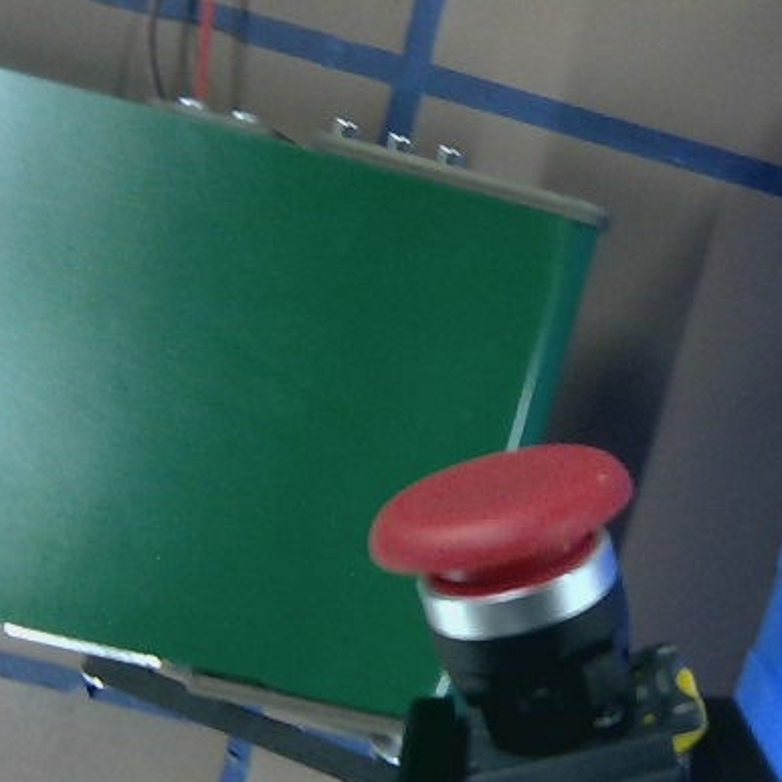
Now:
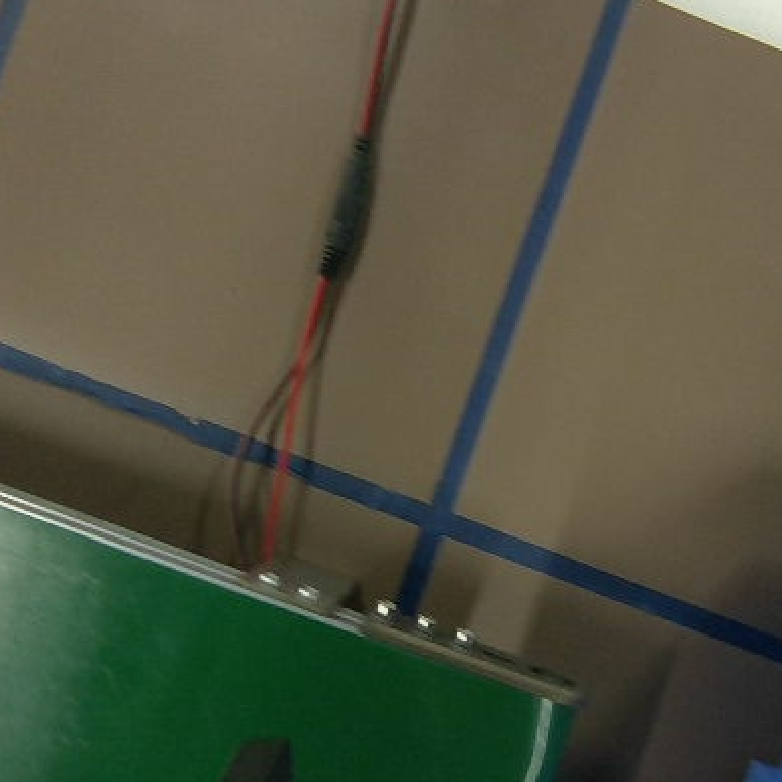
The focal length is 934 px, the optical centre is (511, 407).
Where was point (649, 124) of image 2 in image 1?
out of view
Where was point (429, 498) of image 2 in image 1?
[399, 46]
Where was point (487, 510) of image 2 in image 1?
[474, 56]
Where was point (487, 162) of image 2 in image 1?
out of view
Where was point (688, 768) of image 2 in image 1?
[741, 351]
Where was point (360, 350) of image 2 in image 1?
out of view
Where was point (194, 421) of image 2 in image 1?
out of view
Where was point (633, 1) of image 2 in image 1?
out of view
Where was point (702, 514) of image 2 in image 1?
[741, 35]
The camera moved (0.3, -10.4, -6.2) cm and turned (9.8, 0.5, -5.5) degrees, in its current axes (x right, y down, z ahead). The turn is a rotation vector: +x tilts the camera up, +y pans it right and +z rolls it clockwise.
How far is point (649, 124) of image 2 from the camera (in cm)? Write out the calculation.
In image 1: out of view, so can't triangulate
Depth by eye ≈ 38.7 cm
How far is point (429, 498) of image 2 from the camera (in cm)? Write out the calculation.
In image 1: (399, 46)
Lens distortion: small
Corrected for the turn = (399, 46) rotated by (-9.8, -0.5, 5.5) degrees = (422, 211)
Parallax in y = 211 - 498 = -287 px
Pixels from centre = 211 - 407 = -196 px
Depth = (focal length * move down - pixels from centre * move ahead) / parallax = (934 * (-10.4) - (-196) * (-6.2)) / (-287) = (-9713.6 - 1215.2) / (-287) = -10928.8 / (-287) = 38.1 cm
